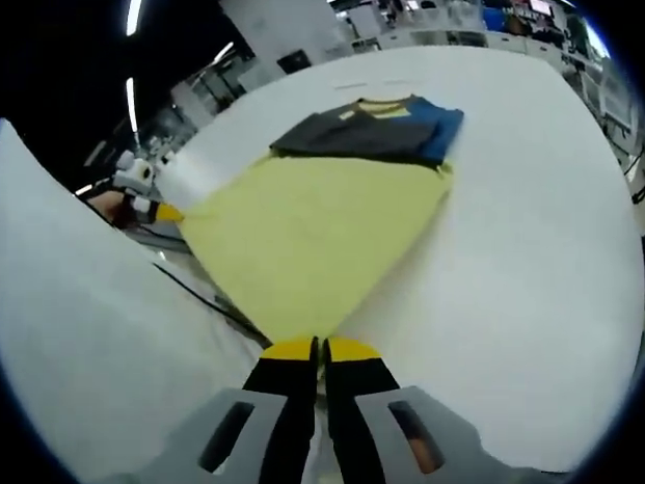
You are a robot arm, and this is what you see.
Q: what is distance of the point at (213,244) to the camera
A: Around 263 mm.
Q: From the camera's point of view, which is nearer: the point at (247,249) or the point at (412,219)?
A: The point at (412,219) is nearer.
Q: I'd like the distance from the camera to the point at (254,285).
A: About 191 mm from the camera.
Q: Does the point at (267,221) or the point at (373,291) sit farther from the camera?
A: the point at (267,221)
